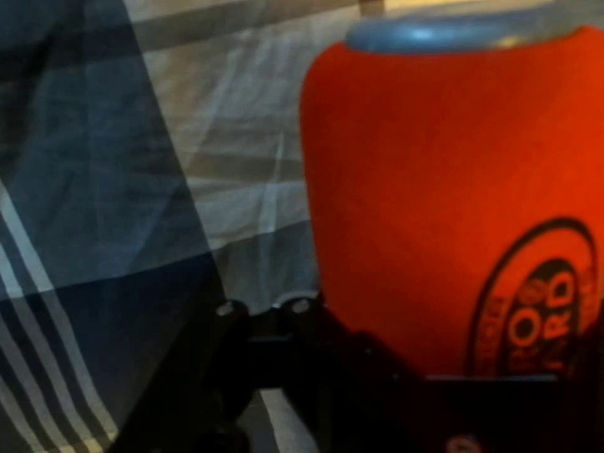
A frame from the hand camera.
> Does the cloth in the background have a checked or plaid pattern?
Yes, it does
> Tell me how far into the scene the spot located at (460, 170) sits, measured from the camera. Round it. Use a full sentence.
The estimated depth of the spot located at (460, 170) from the camera is 4 in.
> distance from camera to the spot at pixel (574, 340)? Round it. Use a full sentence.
From where the picture was taken, the spot at pixel (574, 340) is about 5 in away.
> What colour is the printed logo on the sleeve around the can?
The printed logo is black.
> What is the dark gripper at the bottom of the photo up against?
A can in a sleeve
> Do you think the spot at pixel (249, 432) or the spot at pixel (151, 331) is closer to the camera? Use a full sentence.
For the spot at pixel (249, 432) versus the spot at pixel (151, 331), closer to the camera is the spot at pixel (151, 331).
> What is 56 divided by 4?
56 divided by 4 is 14.
